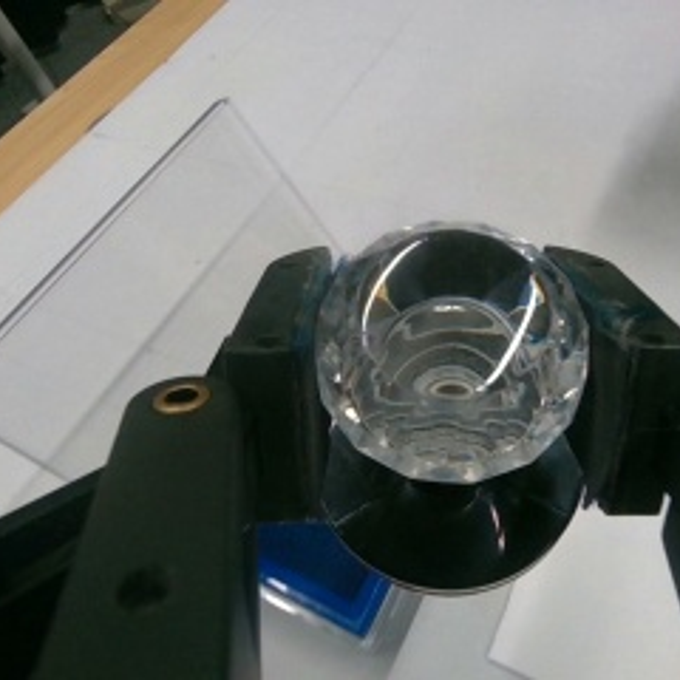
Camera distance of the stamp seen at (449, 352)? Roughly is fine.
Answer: Roughly 10 cm.
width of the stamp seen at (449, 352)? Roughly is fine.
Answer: Roughly 4 cm.
